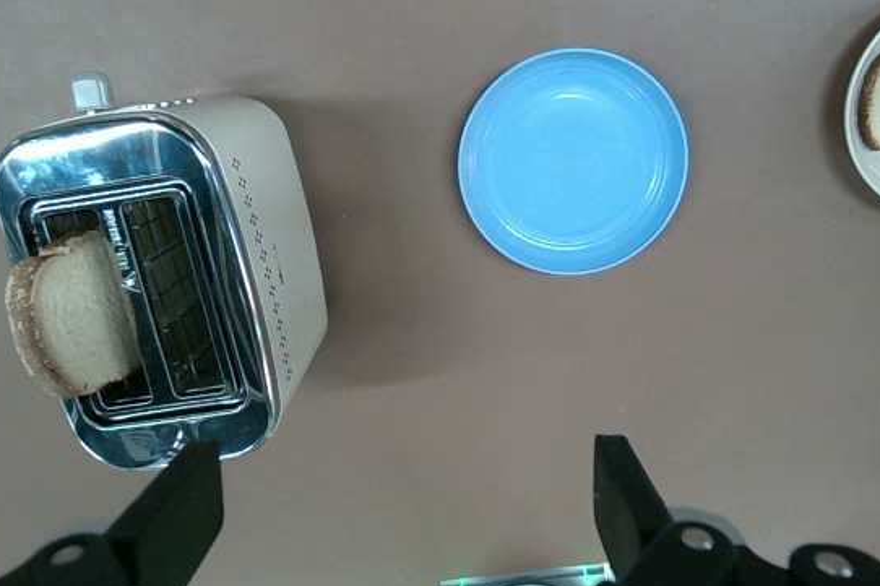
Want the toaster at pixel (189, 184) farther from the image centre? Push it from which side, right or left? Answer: right
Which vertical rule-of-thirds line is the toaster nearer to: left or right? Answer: left
